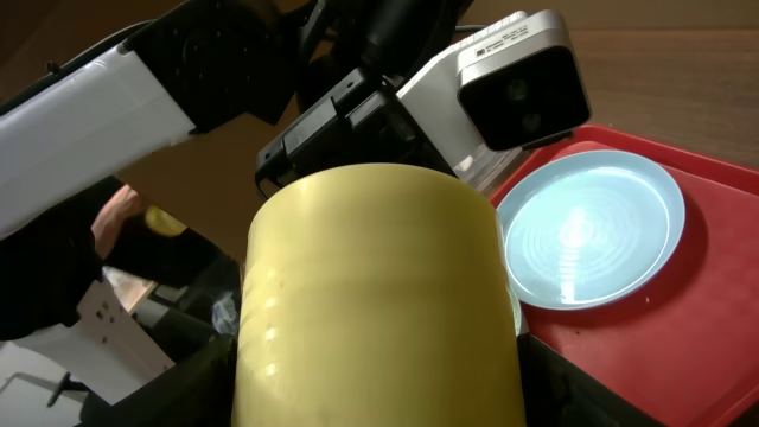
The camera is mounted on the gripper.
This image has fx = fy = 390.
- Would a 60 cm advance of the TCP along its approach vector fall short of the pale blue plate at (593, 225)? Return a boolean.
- False
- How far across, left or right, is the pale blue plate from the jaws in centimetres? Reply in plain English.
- The arm's lateral step to align the jaws with the pale blue plate is 21.7 cm right.
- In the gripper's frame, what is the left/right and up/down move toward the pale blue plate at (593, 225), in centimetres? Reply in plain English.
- To line the gripper up with the pale blue plate at (593, 225) in its own frame, it should move 21.7 cm right and 10.1 cm down.
